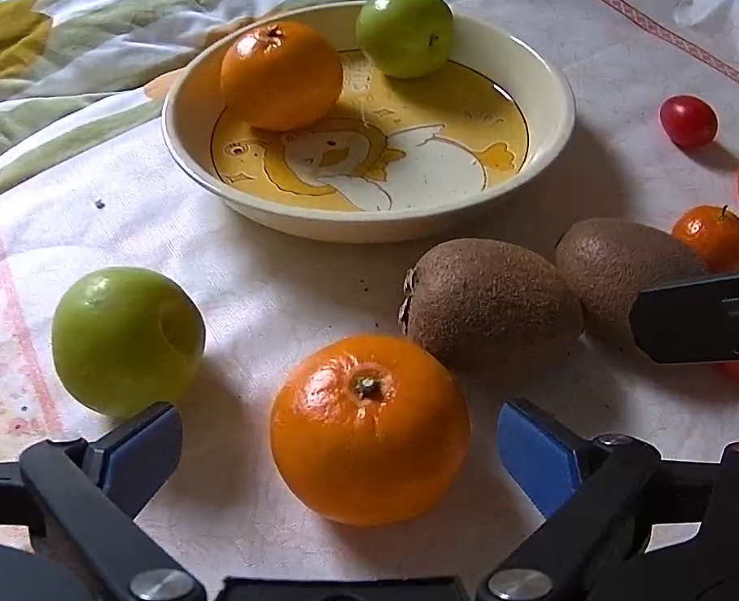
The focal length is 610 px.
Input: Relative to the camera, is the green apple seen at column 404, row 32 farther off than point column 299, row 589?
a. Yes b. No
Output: a.
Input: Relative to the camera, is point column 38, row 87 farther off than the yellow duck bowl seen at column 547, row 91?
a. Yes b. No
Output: a.
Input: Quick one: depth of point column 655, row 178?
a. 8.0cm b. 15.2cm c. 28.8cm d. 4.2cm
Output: c.
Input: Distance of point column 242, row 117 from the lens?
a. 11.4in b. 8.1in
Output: a.
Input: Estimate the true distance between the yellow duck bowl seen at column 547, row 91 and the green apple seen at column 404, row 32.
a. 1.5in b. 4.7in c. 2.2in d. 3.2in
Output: d.
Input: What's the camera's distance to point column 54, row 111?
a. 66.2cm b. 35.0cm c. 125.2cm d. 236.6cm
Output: a.
